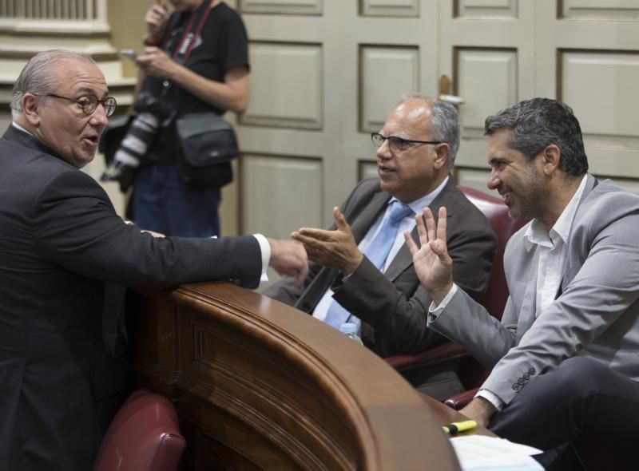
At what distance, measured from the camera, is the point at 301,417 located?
3.89 m

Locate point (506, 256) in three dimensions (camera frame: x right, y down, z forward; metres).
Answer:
(0.48, 0.05, 5.18)

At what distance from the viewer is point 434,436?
116 inches

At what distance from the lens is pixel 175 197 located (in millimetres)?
8072

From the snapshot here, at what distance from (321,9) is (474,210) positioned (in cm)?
363

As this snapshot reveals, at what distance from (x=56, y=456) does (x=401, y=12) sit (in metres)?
4.58

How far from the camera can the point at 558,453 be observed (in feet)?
15.5

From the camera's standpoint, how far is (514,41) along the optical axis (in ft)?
27.3

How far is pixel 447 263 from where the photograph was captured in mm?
4867

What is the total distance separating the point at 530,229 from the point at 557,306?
0.47 meters

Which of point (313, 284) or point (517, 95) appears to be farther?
point (517, 95)

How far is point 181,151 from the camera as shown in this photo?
781 cm

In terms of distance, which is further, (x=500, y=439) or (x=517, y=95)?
(x=517, y=95)

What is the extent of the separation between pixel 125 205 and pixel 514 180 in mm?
5182

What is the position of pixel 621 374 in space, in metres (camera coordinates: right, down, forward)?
(0.68, 0.31, 4.58)

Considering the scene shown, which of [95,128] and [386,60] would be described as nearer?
[95,128]

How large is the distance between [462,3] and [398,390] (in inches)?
215

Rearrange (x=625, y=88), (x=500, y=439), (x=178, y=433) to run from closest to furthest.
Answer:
1. (x=500, y=439)
2. (x=178, y=433)
3. (x=625, y=88)

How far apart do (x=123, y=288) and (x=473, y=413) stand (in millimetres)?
1020

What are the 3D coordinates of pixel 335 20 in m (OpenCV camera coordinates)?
(0.07, -0.98, 9.21)

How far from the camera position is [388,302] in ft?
17.5

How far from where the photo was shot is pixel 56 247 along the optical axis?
451cm

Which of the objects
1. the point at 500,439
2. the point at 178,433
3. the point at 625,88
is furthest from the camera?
the point at 625,88
